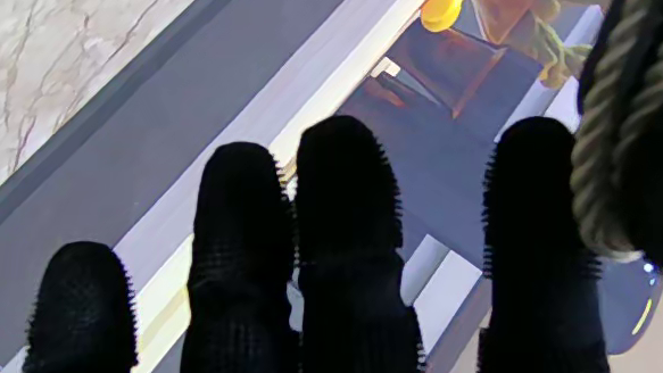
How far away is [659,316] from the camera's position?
0.409 m

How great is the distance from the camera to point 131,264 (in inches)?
15.56

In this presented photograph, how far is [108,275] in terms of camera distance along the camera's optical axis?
0.117m

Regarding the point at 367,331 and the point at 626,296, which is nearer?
the point at 367,331

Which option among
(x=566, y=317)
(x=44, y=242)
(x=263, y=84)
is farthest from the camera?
(x=263, y=84)

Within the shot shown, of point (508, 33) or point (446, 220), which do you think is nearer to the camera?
point (446, 220)

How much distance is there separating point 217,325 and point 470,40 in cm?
41.4

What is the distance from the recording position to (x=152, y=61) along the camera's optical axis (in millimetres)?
450

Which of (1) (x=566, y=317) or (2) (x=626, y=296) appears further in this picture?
(2) (x=626, y=296)

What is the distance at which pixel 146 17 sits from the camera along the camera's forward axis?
426 mm

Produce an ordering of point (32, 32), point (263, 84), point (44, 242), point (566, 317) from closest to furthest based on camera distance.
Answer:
point (566, 317), point (32, 32), point (44, 242), point (263, 84)

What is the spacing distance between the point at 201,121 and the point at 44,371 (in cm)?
33.8

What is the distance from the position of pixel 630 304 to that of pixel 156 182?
12.95 inches

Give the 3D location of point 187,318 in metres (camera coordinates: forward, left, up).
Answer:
(0.383, 0.089, -0.082)

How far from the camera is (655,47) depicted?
0.312 ft

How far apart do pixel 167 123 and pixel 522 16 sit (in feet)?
0.930

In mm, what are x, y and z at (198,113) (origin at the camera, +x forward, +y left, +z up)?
(439, 92, 50)

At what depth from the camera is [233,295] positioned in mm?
108

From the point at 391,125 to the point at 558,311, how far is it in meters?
0.347

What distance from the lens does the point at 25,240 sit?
0.398 m

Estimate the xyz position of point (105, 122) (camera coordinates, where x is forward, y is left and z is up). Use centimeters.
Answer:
(43.3, 15.4, 4.3)

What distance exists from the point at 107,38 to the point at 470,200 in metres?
0.259

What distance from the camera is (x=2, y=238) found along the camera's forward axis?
39.8 cm
